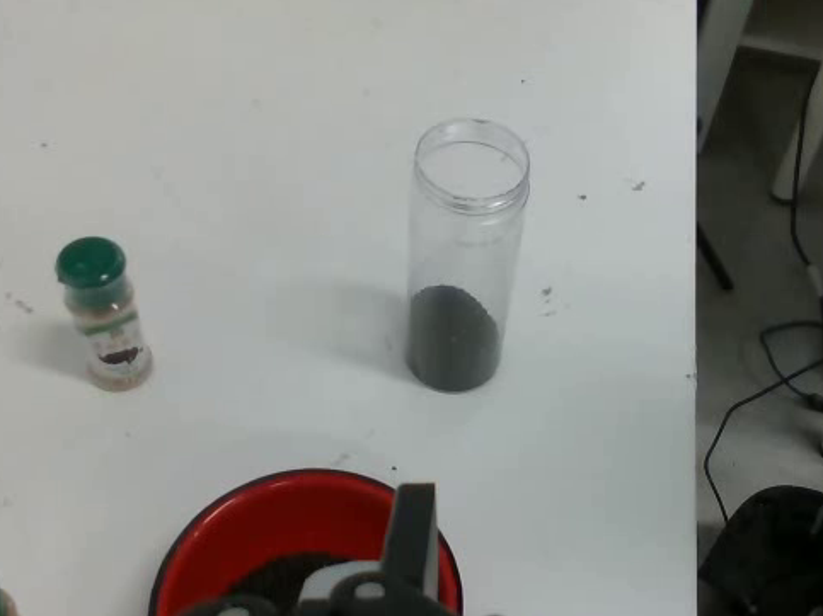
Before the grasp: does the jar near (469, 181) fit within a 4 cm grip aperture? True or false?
false
